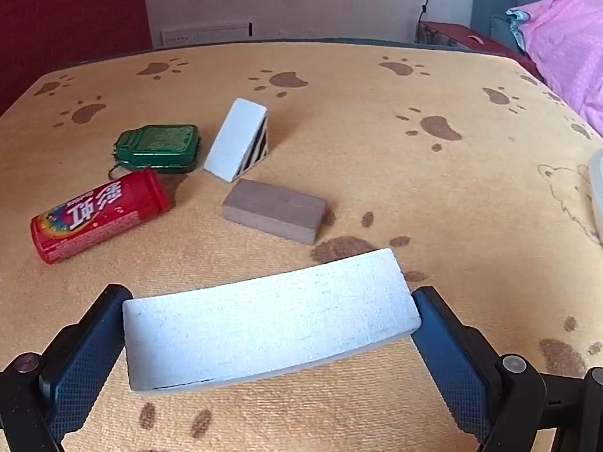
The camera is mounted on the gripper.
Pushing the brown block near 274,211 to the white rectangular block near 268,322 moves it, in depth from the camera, closer
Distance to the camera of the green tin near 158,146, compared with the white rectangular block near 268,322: farther.
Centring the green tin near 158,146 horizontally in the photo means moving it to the right.
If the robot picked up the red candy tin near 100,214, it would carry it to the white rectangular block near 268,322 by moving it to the right in the frame.
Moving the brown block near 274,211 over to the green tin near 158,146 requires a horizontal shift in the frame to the left.
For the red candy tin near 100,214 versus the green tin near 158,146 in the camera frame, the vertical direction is down.
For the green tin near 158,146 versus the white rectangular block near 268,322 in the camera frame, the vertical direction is up.
